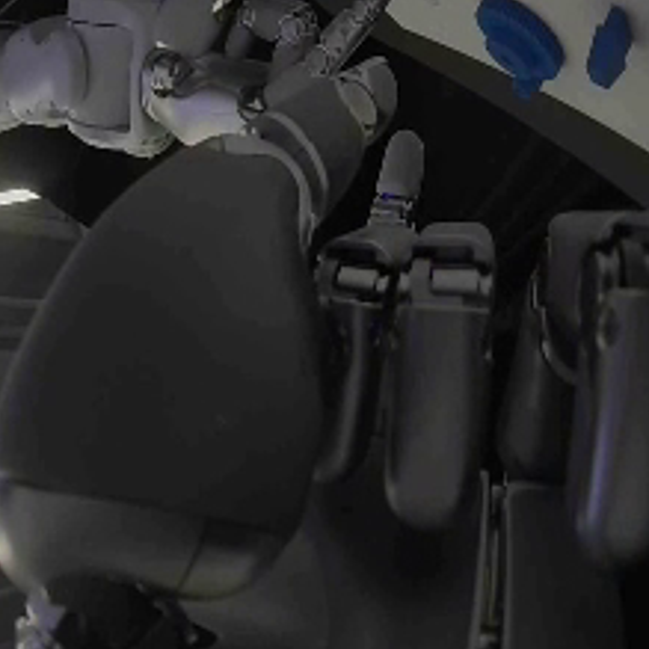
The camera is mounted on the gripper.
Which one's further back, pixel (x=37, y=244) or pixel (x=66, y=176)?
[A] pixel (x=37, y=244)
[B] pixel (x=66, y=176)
A
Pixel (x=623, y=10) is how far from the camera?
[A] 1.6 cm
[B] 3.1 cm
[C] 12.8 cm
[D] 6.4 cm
C
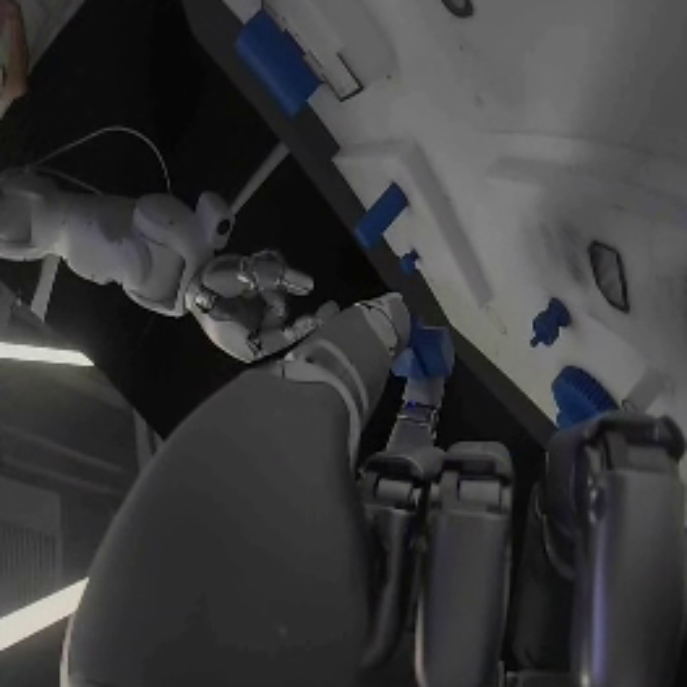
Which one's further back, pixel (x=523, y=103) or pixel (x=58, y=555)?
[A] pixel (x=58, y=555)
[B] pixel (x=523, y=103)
A
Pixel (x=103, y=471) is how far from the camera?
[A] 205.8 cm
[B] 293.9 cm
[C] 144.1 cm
A
